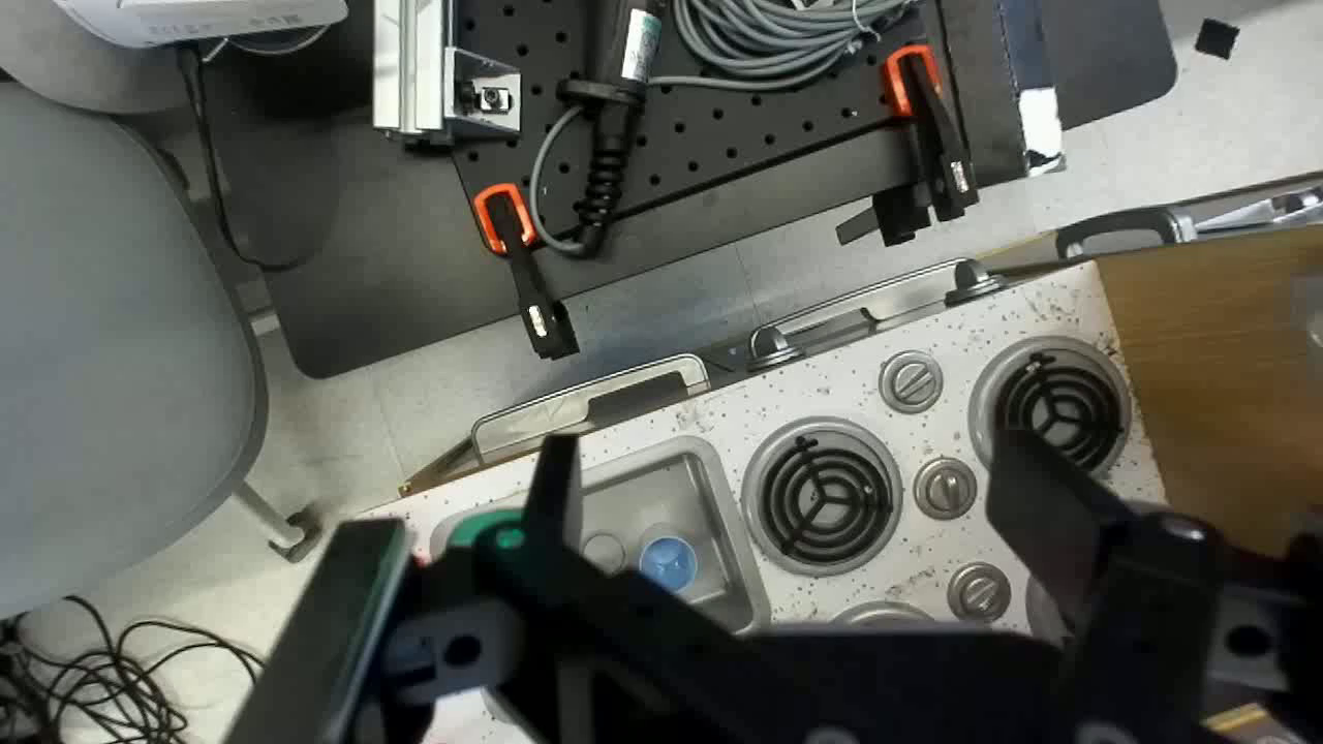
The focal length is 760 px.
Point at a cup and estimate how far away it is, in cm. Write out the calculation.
Position in the image: (668, 562)
Edges: (645, 546), (695, 575)
Apparent size = √((695 - 645)² + (575 - 546)²) = 58 px
Real size ≈ 5.3 cm
Depth = focal length × real size / apparent size = 760 × 5.3 / 58 = 69.4 cm
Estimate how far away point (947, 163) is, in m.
0.457
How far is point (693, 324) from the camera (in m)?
1.192
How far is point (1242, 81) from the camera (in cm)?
121.1
